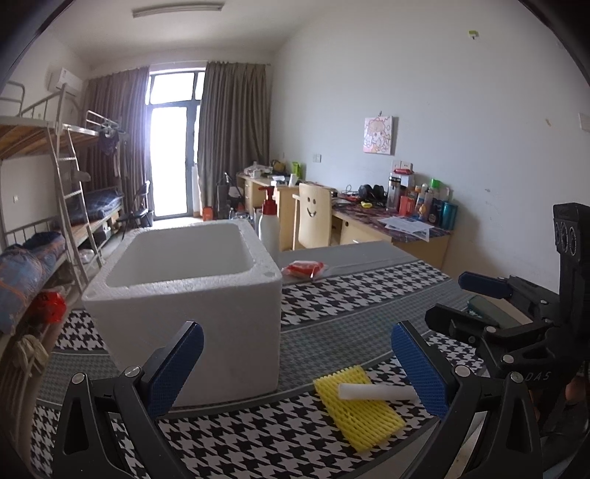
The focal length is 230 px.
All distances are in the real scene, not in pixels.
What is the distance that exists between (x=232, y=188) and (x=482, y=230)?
118.94 inches

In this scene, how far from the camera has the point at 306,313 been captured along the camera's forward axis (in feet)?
1.279

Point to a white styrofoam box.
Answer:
[192,290]

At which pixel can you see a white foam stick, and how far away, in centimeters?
[377,391], 22.0 centimeters

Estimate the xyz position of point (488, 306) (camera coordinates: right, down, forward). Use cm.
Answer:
(44.9, 11.7, 38.3)

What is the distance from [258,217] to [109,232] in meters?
2.125

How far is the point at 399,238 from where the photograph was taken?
2.734ft

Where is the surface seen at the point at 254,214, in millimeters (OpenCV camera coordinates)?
(-507, -506, 2679)

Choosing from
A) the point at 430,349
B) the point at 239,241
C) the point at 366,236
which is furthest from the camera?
the point at 366,236

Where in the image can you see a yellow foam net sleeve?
(359, 407)

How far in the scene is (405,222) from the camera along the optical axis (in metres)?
1.055

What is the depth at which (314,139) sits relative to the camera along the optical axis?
2.277m

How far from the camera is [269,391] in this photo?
234 millimetres

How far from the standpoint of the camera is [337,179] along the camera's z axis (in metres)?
2.035

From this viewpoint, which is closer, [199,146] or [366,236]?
[366,236]

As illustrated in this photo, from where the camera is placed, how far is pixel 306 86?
2.188 metres

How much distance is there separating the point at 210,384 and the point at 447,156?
4.786 feet

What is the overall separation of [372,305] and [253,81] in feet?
13.401

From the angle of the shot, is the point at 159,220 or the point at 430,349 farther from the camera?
the point at 159,220

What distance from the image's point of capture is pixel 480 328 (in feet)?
0.315
